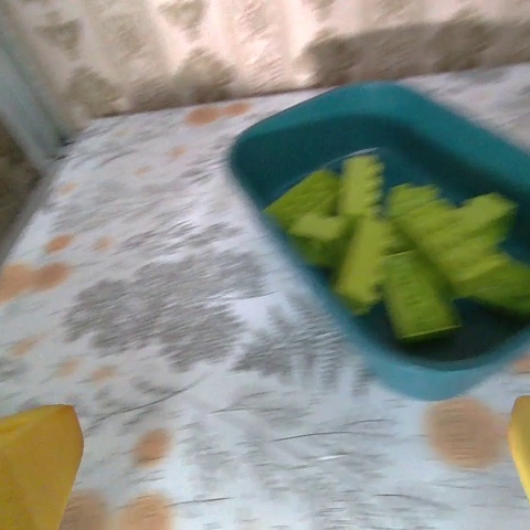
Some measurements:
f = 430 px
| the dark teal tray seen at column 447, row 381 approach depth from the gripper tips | 3.5 inches. |
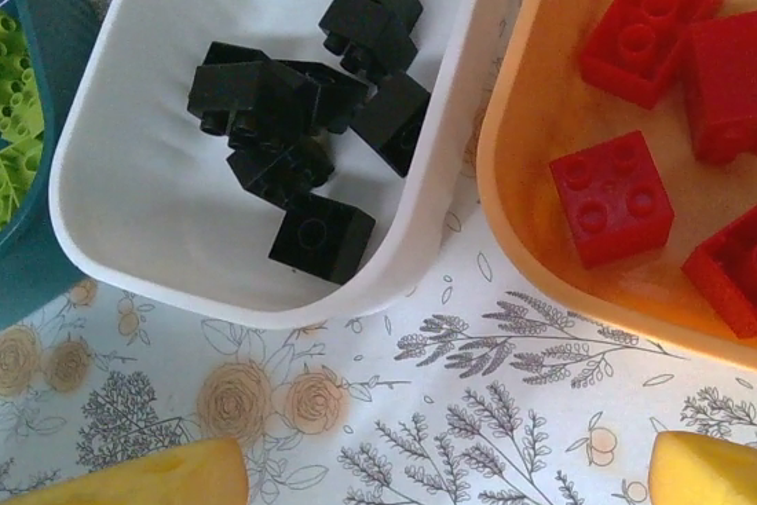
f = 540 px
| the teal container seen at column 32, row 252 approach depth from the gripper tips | 5.7 inches. |
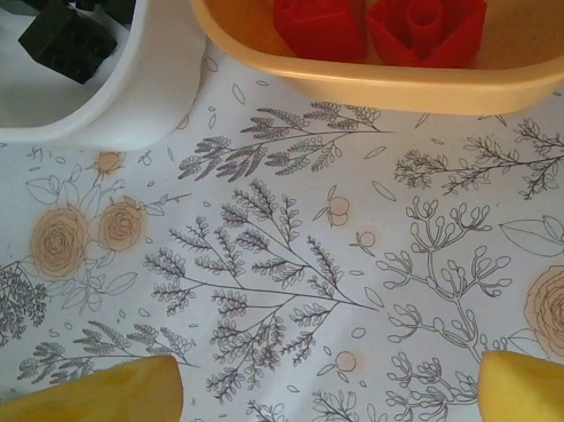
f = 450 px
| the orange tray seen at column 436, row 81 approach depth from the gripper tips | 2.8 inches. |
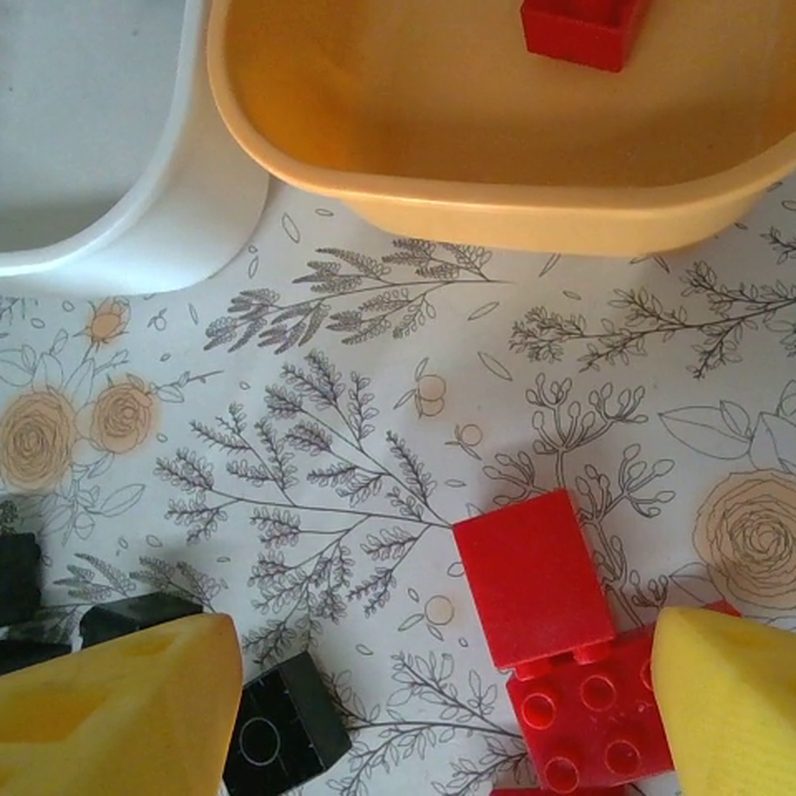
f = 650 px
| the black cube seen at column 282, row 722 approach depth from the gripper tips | 2.3 inches. |
